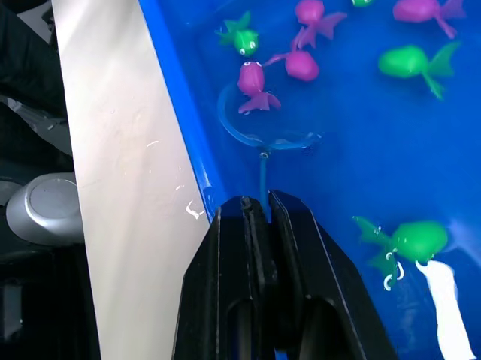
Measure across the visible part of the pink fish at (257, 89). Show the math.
Actual size: about 3.1 cm
Opposite edges: (254, 61), (259, 109)
Apparent size = sqrt((259 - 254)^2 + (109 - 61)^2) = 48 px
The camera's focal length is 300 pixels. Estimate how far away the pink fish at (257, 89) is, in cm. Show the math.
Distance = focal length * actual size / apparent size = 300 * 3.1 / 48 = 19.4 cm
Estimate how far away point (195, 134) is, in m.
0.131
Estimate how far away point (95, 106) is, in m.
0.293
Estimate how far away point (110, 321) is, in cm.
21.9
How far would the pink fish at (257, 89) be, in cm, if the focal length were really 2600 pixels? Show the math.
Distance = focal length * actual size / apparent size = 2600 * 3.1 / 48 = 167.9 cm
